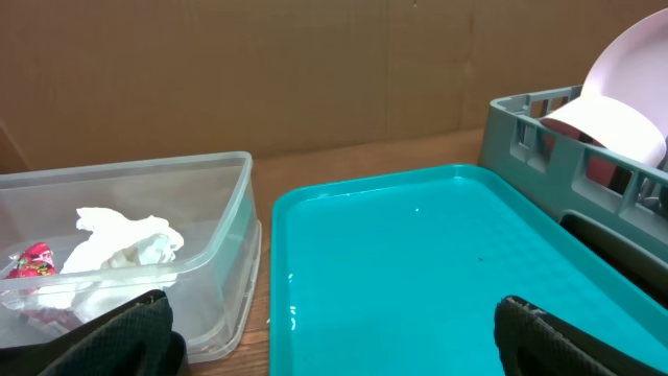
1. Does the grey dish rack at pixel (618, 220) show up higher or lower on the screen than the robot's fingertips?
The grey dish rack at pixel (618, 220) is higher in the image.
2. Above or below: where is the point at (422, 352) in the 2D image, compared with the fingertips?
The point at (422, 352) appears below the fingertips in the 2D image.
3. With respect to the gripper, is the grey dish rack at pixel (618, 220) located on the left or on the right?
Easy: right.
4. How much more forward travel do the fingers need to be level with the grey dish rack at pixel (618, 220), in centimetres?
About 18.8 centimetres.
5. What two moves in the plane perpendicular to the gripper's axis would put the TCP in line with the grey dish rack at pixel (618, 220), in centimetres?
It's 25.4 centimetres to the right and 8.6 centimetres down in the gripper's frame.
